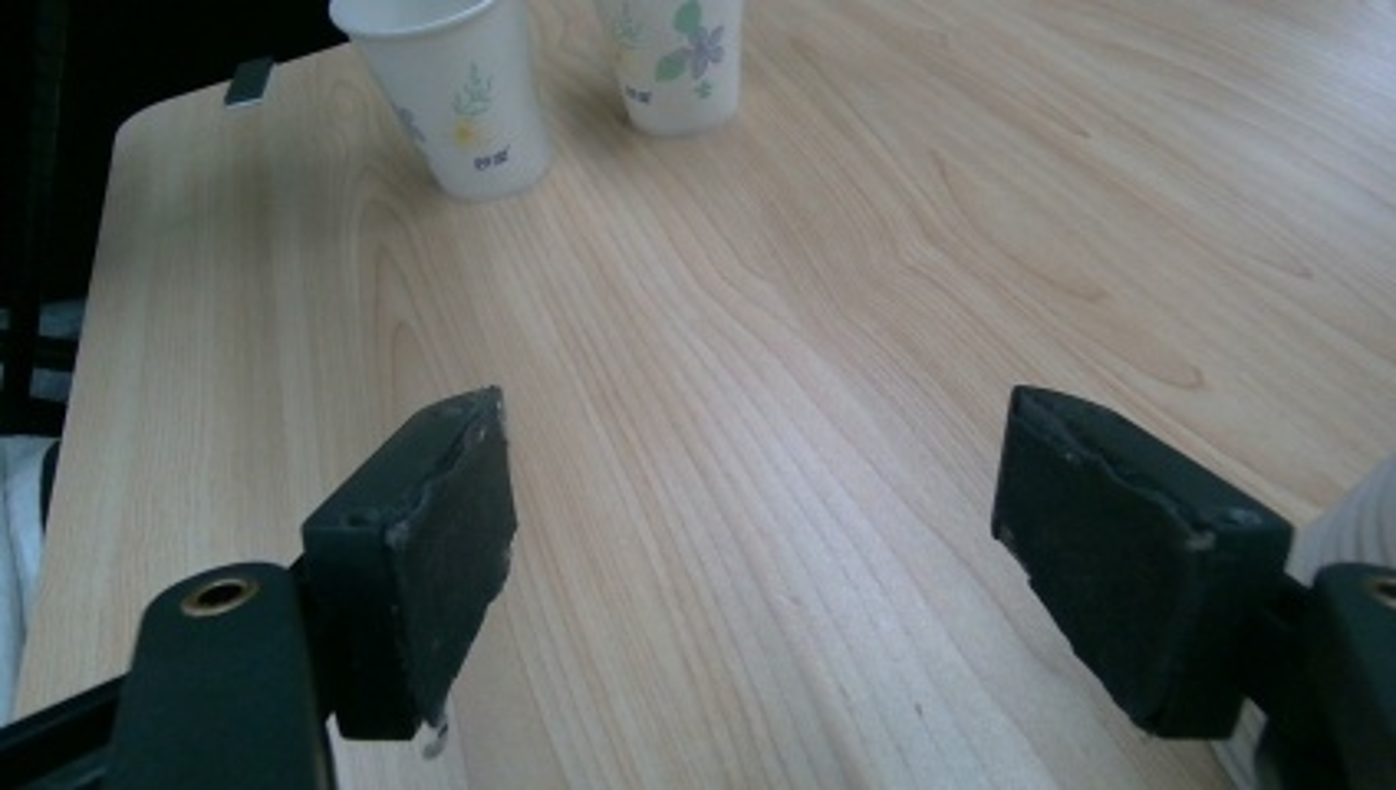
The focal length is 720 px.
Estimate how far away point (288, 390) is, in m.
0.258
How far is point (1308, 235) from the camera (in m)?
0.245
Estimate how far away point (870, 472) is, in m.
0.210
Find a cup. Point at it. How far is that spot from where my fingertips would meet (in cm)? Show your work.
Where the fingertips would meet: at (752, 449), depth ≈ 11.2 cm
Cup: at (676, 37), depth ≈ 28.5 cm
Ahead = object depth - fingertip depth = 28.5 - 11.2 = 17.3 cm
Right of the fingertips ≈ -1.6 cm
Down from the fingertips ≈ -15.2 cm
Total distance = √(ahead² + right² + down²) = √(17.3² + (-1.6)² + (-15.2)²) = 23.1 cm
